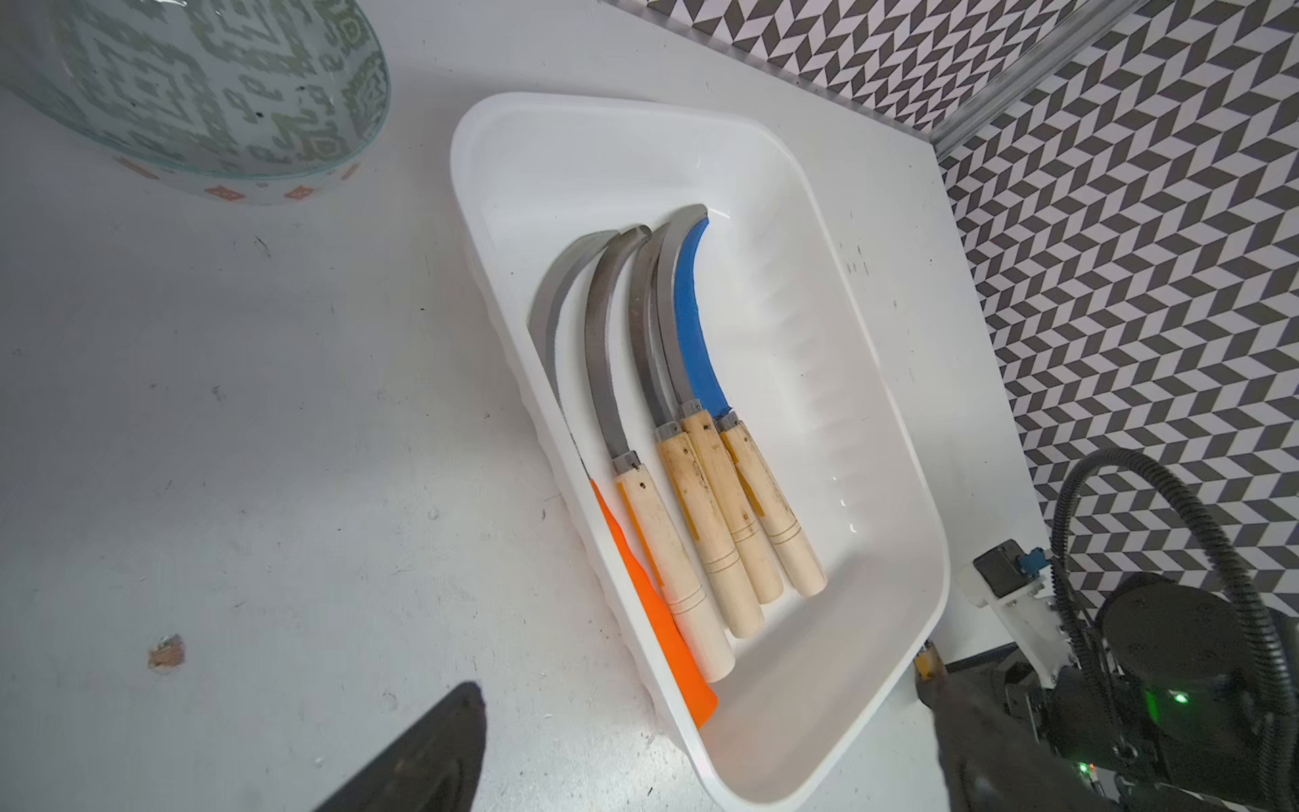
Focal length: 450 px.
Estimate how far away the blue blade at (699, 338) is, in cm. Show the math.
Physical size ≈ 13.2 cm
Endpoints: (687, 235), (709, 413)
Size in the image = √((709 − 687)² + (413 − 235)²) = 179 px
Depth = focal length × physical size / size in the image = 450 × 13.2 / 179 = 33.2 cm
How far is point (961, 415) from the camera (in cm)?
56.1
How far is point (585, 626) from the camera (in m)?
0.259
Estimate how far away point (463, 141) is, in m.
0.202
